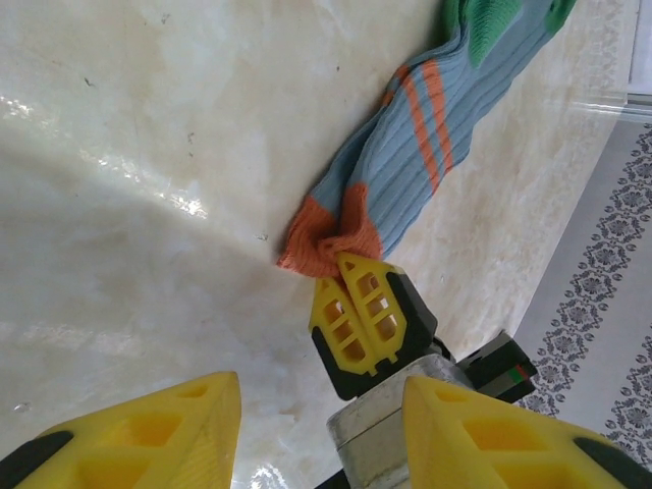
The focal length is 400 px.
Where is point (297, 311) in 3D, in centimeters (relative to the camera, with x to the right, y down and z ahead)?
(-1.2, 3.5, 22.2)

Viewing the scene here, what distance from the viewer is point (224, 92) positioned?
0.475ft

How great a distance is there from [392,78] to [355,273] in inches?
4.14

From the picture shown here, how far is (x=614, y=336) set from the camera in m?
0.68

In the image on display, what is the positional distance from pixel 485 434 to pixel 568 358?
2.508ft

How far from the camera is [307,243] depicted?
0.647ft

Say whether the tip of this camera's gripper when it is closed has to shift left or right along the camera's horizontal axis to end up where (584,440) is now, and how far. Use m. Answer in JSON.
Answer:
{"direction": "right", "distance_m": 0.041}

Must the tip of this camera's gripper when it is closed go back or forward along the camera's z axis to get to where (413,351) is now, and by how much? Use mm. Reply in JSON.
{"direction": "forward", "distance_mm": 76}

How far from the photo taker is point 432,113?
232 mm

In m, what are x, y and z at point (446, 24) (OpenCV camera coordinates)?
(0.072, -0.127, 0.225)

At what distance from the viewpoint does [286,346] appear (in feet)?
0.74

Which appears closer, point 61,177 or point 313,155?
point 61,177

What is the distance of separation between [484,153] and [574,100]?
24.1 cm

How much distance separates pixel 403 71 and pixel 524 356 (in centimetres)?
15.1

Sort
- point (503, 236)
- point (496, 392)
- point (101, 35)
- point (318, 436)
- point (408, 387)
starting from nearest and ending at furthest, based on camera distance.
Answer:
point (408, 387) → point (101, 35) → point (496, 392) → point (318, 436) → point (503, 236)

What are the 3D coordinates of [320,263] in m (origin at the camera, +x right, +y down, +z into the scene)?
(0.001, 0.008, 0.202)

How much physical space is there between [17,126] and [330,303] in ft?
0.46

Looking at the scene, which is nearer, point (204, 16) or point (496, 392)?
point (204, 16)

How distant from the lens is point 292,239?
0.630 feet

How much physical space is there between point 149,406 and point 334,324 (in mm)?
127

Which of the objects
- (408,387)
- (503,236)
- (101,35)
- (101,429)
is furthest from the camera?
(503,236)

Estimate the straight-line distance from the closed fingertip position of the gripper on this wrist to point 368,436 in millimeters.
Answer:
32

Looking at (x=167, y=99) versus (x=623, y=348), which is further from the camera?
(x=623, y=348)

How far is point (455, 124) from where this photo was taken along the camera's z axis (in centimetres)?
25.8

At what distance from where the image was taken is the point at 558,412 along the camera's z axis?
68.1cm

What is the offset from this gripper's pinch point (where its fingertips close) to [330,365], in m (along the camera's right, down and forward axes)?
(0.004, 0.020, 0.093)

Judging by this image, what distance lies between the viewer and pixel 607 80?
0.57 metres
